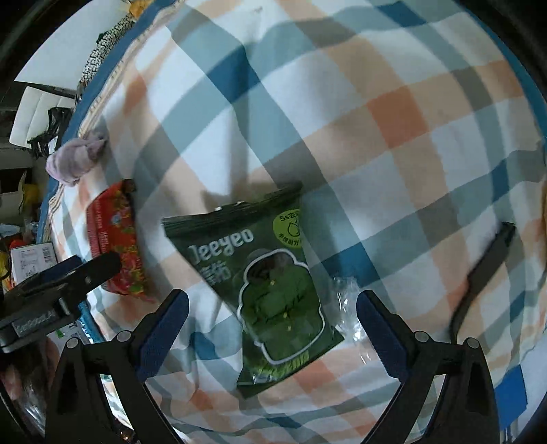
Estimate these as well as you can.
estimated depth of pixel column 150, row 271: 0.15 meters
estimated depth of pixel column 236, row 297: 0.09 meters
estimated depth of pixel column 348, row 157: 0.11 meters
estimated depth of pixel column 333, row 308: 0.13 meters
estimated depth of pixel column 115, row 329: 0.20 meters
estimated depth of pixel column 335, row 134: 0.11 meters
